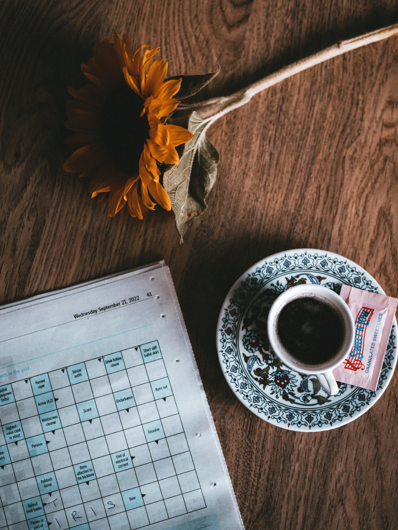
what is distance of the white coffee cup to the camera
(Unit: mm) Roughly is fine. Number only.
312

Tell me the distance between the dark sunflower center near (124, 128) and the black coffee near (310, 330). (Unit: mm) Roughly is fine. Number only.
195

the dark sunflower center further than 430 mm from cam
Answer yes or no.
No

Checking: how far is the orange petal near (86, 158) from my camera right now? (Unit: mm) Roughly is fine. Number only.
322

